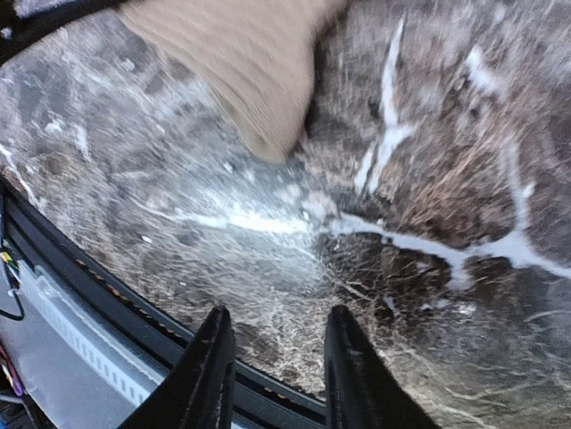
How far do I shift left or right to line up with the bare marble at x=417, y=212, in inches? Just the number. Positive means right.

2.1

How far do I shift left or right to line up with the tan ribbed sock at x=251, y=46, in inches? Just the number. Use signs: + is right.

-0.5

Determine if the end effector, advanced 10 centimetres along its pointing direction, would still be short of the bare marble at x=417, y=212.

no

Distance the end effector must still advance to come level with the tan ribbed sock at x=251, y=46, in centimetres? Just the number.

9.4

